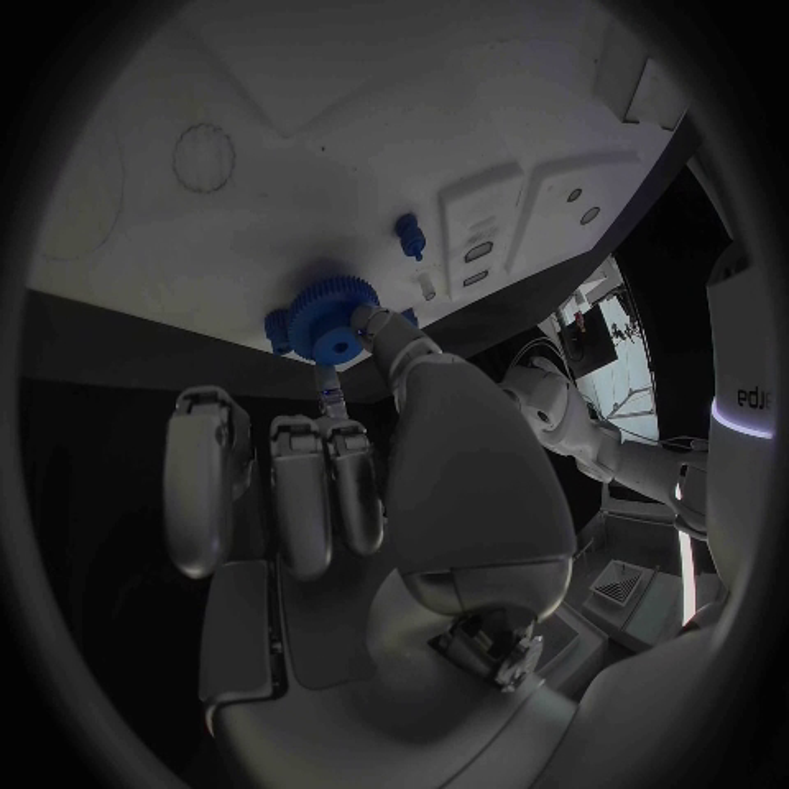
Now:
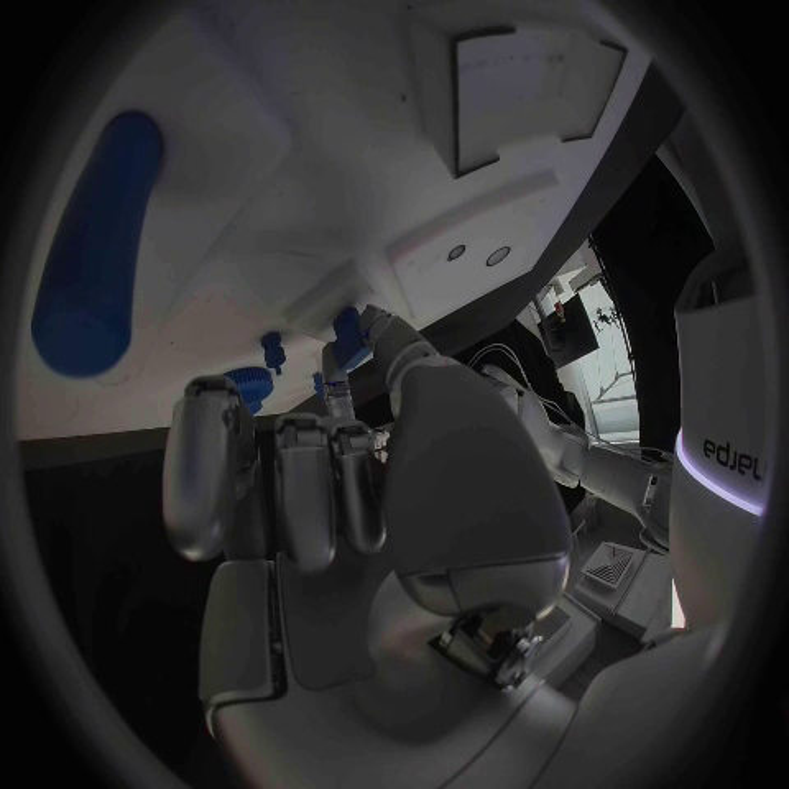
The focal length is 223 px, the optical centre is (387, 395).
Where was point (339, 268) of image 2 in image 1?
[505, 165]
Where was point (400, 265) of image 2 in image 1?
[542, 187]
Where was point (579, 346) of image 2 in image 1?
[598, 356]
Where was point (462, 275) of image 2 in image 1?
[561, 227]
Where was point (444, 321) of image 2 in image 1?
[515, 288]
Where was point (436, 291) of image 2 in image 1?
[538, 238]
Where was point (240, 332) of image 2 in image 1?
[392, 192]
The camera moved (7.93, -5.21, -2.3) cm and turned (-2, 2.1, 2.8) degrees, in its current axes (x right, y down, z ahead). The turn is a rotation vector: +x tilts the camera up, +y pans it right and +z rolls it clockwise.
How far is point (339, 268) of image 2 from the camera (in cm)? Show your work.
Match in image 1: (505, 165)
Lens distortion: too large to triangulate
Depth ~ 10.6 cm
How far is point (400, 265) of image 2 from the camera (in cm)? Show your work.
Match in image 1: (542, 187)
Lens distortion: too large to triangulate
Depth ~ 11.6 cm
